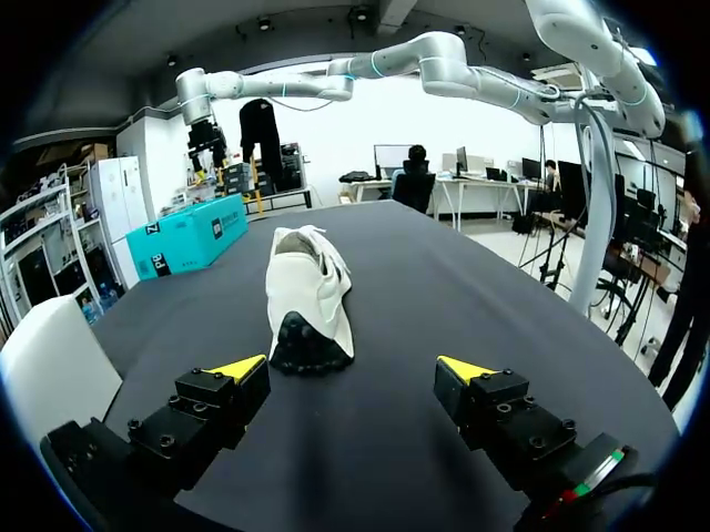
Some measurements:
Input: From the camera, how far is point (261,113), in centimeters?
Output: Roughly 185.6 cm.
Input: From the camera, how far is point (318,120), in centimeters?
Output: Roughly 279.7 cm.
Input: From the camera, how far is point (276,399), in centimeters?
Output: Roughly 19.1 cm.
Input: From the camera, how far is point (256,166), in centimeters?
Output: Roughly 261.4 cm.
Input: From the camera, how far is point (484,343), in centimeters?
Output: Roughly 22.9 cm.
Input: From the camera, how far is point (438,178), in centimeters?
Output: Roughly 282.5 cm.
